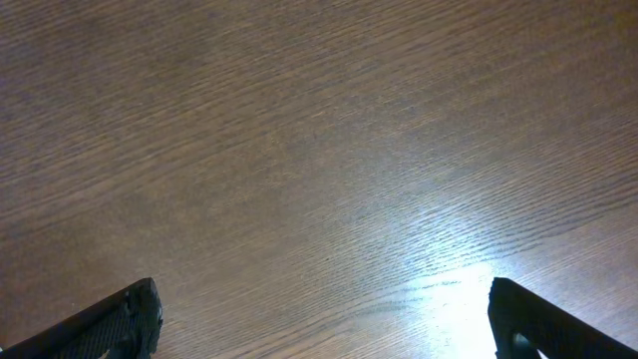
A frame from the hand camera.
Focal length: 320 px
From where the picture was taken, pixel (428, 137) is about 234 millimeters away.
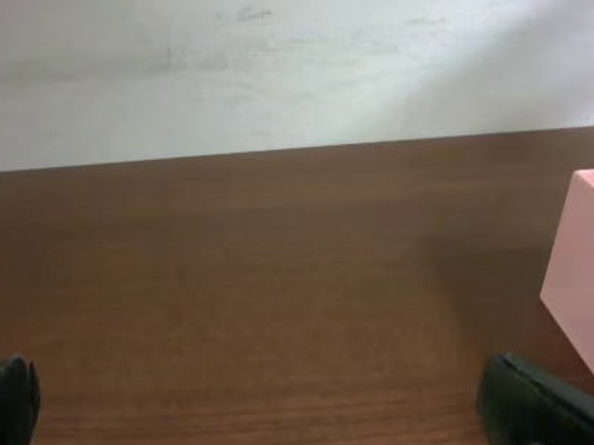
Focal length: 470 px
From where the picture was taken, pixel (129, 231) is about 474 millimeters away.
